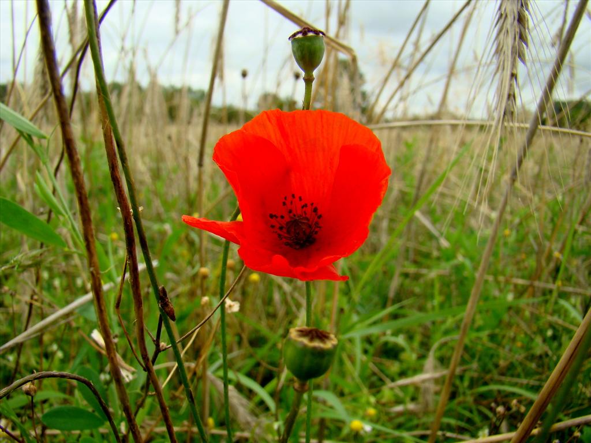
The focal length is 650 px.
sensor-to-poppy petal at (311, 146) distance (meters): 0.204
which nearer the dark flower center or the green seed pod at (309, 352): green seed pod
est. distance the red poppy flower at (299, 190) to point (349, 128) (meters): 0.033
the red poppy flower at (299, 190) observed depth (meters): 0.219
3D dist the poppy petal at (311, 146) to the dark flower center at (296, 222) (meters): 0.028
